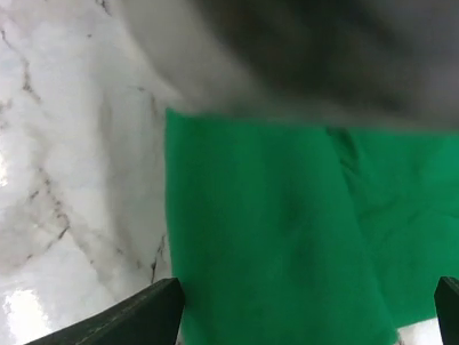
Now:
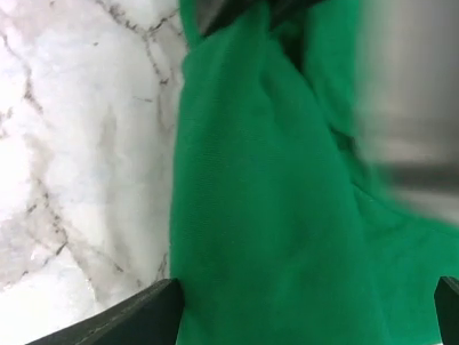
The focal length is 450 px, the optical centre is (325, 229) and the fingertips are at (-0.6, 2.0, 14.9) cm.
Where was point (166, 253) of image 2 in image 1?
[164, 234]
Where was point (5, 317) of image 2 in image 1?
[12, 299]
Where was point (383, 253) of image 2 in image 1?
[374, 231]
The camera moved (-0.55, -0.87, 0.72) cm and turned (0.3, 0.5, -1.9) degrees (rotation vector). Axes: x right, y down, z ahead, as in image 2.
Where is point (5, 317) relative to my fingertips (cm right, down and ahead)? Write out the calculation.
In image 1: (12, 299)
Lens distortion: small
Corrected for the turn = (12, 299) rotated by (-0.3, -0.5, 1.9) degrees = (4, 291)
Disparity in y = 291 - 317 = -26 px
Pixels from centre = 291 - 229 = 62 px
Depth = (focal length · move down - pixels from centre · move ahead) / disparity = (450 · (-0.87) - 62 · 0.72) / (-26) = (-391.5 - 44.64) / (-26) = -436.14 / (-26) = 16.8 cm
Right of the camera ≈ -12.1 cm
Down from the camera ≈ 3.3 cm
Offset = (right, down, depth) - fingertips = (-12.1, 3.3, 16.8) - (-0.6, 2.0, 14.9) = (-11.5, 1.3, 1.9) cm
Between the fingers? no
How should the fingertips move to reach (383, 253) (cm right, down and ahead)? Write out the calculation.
In image 1: (374, 231)
Lens distortion: small
Corrected for the turn = (374, 231) rotated by (-0.3, -0.5, 1.9) degrees = (370, 235)
Disparity in y = 235 - 253 = -18 px
Pixels from centre = 235 - 229 = 6 px
Depth = (focal length · move down - pixels from centre · move ahead) / disparity = (450 · (-0.87) - 6 · 0.72) / (-18) = (-391.5 - 4.32) / (-18) = -395.82 / (-18) = 22.0 cm
Right of the camera = (x - centre x) · depth / focal length = (383 - 325) · 22.0 / 450 = 2.8 cm
Down from the camera = (y - centre y) · depth / focal length = (253 - 229) · 22.0 / 450 = 1.2 cm
Offset = (right, down, depth) - fingertips = (2.8, 1.2, 22.0) - (-0.6, 2.0, 14.9) = (3.4, -0.8, 7.1) cm
Between the fingers? no
